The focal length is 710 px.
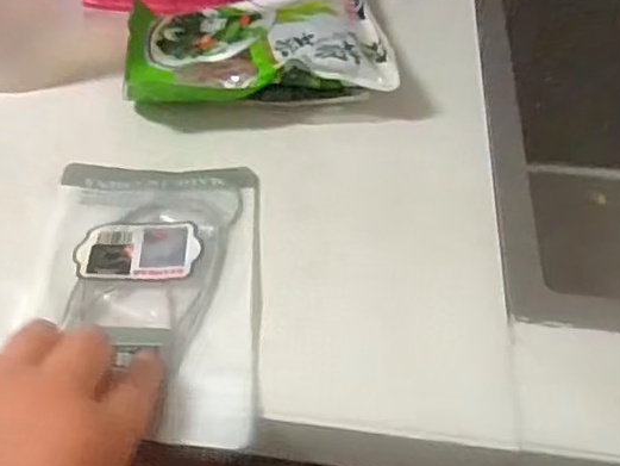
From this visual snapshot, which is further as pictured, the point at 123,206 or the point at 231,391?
the point at 123,206

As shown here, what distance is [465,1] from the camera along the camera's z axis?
2.134 feet

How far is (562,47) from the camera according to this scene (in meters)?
0.77

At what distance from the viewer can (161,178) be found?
0.47m

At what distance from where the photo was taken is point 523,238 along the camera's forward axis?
1.492ft

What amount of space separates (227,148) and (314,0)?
0.545 feet

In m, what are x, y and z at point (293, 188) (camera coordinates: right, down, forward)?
(-0.013, -0.029, 0.480)

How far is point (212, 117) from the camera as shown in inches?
20.74

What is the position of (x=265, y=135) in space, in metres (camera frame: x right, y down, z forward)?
(-0.034, -0.070, 0.514)

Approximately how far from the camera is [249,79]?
51.2cm

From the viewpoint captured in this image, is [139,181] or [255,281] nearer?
[255,281]

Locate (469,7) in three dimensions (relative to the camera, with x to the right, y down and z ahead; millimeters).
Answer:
(132, -191, 645)

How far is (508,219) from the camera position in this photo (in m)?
0.46

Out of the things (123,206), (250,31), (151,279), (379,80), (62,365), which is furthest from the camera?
(250,31)

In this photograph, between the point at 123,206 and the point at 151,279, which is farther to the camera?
the point at 123,206

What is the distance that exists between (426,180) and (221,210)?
0.14m

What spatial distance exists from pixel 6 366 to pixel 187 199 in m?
0.20

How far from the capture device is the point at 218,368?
0.36 metres

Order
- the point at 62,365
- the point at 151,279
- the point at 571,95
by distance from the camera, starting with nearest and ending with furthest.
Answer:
the point at 62,365 → the point at 151,279 → the point at 571,95

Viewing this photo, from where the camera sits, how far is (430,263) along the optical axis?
0.44 m

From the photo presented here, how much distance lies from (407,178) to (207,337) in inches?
7.37

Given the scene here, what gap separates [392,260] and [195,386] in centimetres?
15.2

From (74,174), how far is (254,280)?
154mm
